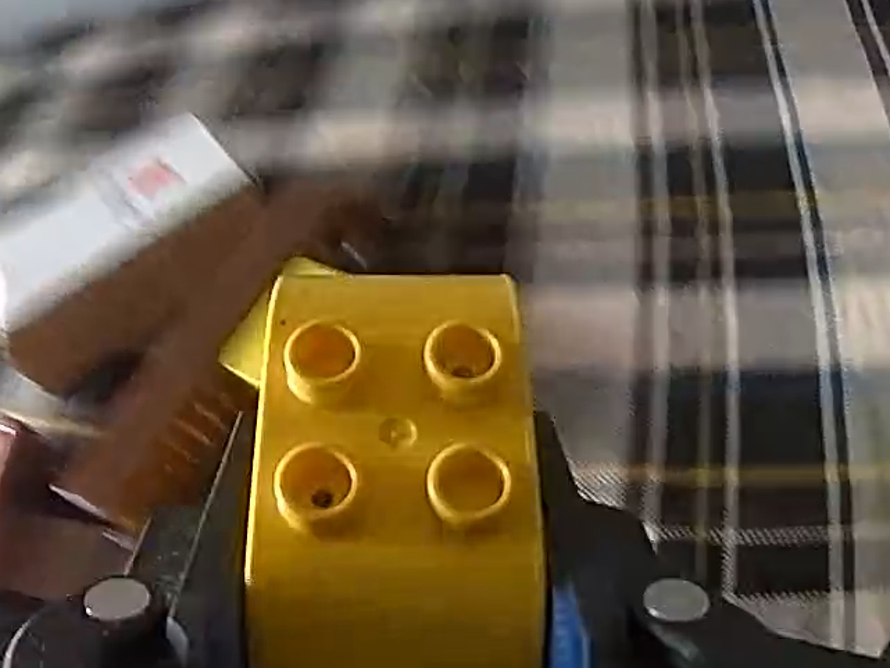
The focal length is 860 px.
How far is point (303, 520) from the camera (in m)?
0.086
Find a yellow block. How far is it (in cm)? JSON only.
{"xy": [396, 556], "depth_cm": 8.5}
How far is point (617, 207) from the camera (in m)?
0.197
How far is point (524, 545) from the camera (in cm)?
8.6
